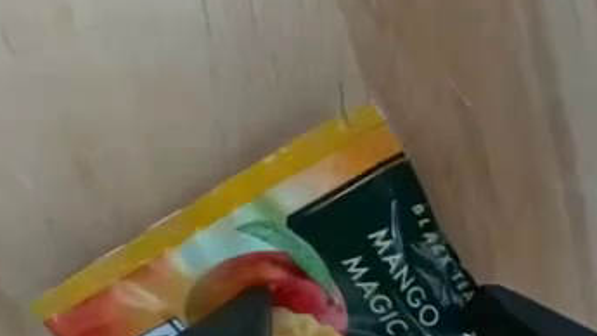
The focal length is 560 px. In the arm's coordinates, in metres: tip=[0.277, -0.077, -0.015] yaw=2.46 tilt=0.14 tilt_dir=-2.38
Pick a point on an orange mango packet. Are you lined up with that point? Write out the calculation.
Orange mango packet: pixel (355, 305)
Going straight down, the gripper lands at: (387, 306)
Offset right in the image ≈ -0.007 m
Offset up in the image ≈ 0.002 m
Image right, in the arm's axes = (cos(yaw), sin(yaw)) = (cos(2.46), sin(2.46)) = (-0.777, 0.630)
Image up, in the arm's axes = (-sin(yaw), cos(yaw)) = (-0.630, -0.777)
Move = offset right * image right + offset up * image up = -0.007 * (-0.777, 0.630) + 0.002 * (-0.630, -0.777) = (0.004, -0.006) m
Target = tip + move = (0.277, -0.077) + (0.004, -0.006) = (0.281, -0.083) m
Length of the move = sqrt(0.004^2 + (-0.006)^2) = 0.007 m
Lined up (within 0.02 m)? 0.007 < 0.02, so yes
